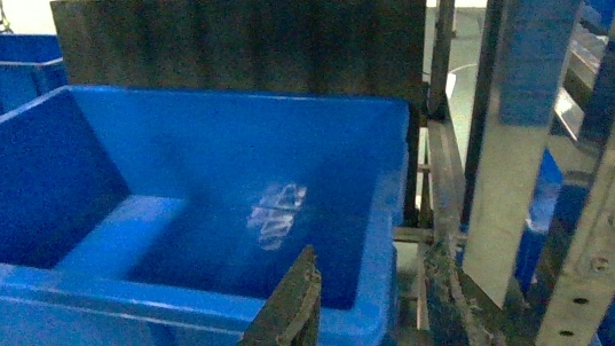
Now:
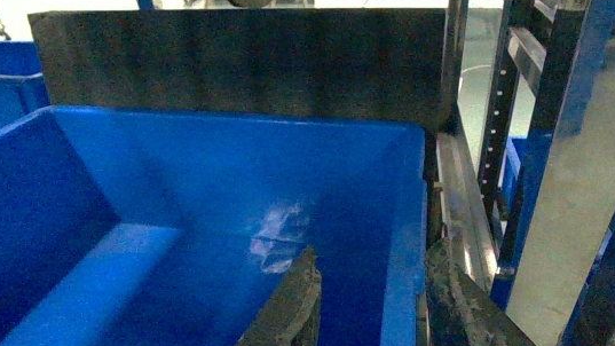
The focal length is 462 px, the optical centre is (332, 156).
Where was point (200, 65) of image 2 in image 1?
[207, 47]
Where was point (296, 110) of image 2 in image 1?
[293, 87]
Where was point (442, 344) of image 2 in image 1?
on the gripper
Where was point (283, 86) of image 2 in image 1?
[282, 66]
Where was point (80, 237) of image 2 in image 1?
[94, 207]
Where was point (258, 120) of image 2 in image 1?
[259, 96]
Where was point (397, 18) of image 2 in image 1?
[384, 4]
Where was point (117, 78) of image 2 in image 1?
[130, 59]
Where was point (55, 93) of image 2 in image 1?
[73, 74]
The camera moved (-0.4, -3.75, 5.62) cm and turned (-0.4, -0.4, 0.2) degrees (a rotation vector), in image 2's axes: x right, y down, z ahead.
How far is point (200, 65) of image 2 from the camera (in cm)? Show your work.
In image 1: (207, 47)
Lens distortion: small
Corrected for the turn = (207, 47) rotated by (0.4, 0.4, -0.2) degrees = (210, 44)
Parallax in y = 44 − 65 = -21 px
Pixels from centre = 44 − 156 = -112 px
Depth = (focal length × move down − pixels from centre × move ahead) ÷ parallax = (462 × (-3.75) − (-112) × 5.62) ÷ (-21) = (-1732.5 − (-629.44)) ÷ (-21) = -1103.06 ÷ (-21) = 52.5 cm
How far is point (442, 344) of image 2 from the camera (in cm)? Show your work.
In image 1: it moves with the camera, so can't triangulate
Depth by eye ≈ 8.7 cm
